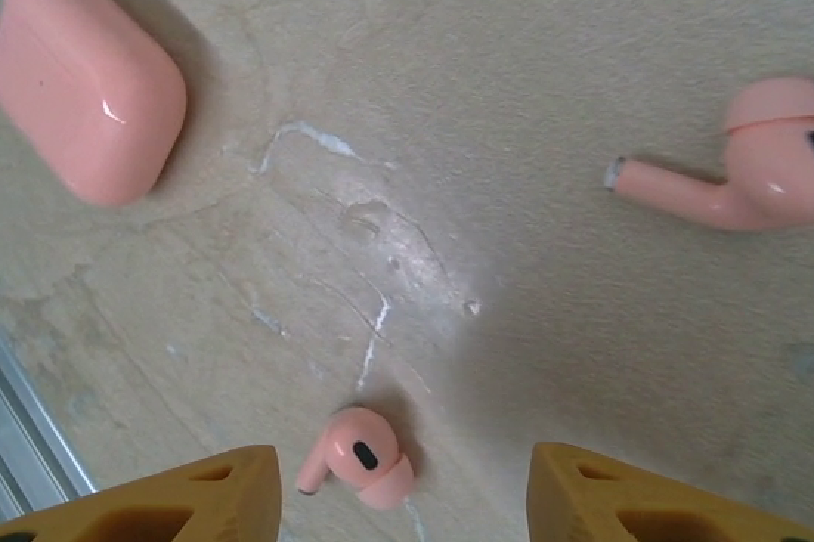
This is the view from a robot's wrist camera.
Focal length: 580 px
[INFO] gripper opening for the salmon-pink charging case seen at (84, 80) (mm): 56
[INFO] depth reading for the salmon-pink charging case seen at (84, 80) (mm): 134
